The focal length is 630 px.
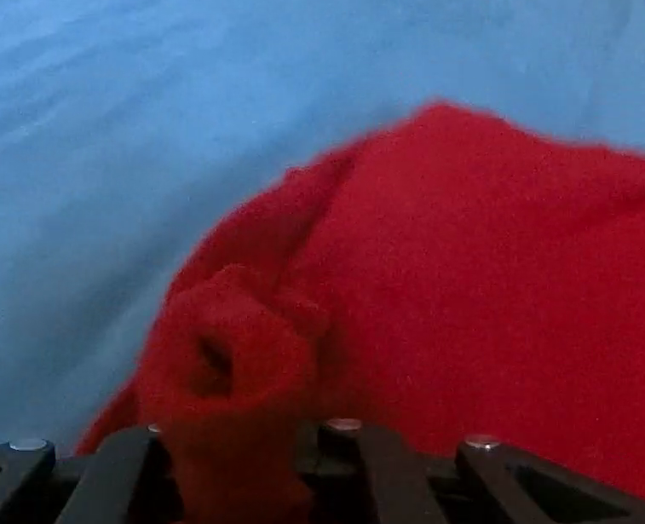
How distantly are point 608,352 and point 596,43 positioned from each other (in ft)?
0.978

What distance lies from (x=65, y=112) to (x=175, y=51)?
0.293 ft

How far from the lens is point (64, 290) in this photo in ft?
0.751

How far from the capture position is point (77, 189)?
11.02 inches

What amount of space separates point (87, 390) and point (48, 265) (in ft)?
0.233

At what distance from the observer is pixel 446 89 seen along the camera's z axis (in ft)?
1.109

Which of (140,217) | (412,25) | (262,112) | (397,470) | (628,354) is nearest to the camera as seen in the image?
(397,470)

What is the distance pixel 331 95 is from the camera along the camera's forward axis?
33.5 centimetres

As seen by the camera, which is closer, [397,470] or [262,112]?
[397,470]

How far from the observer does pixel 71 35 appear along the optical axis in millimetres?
416

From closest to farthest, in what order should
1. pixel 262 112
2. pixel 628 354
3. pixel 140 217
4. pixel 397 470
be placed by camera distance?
1. pixel 397 470
2. pixel 628 354
3. pixel 140 217
4. pixel 262 112

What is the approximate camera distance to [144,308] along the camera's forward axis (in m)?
0.221

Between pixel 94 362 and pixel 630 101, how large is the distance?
31.1cm

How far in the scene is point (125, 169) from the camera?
29.0 cm

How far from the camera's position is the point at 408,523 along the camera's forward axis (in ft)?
0.242

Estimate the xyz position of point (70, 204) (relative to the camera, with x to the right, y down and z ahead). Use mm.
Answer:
(-114, -26, 271)

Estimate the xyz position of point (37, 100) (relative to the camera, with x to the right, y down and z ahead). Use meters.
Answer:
(-0.171, -0.099, 0.348)

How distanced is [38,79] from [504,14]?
1.081ft

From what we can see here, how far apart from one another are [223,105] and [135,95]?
5.8 cm

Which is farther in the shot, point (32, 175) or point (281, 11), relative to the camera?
point (281, 11)

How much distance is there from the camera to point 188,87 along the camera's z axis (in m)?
0.351

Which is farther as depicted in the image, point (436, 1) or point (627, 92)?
point (436, 1)

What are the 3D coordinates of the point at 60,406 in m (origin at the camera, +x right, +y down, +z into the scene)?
(-0.084, 0.047, 0.189)
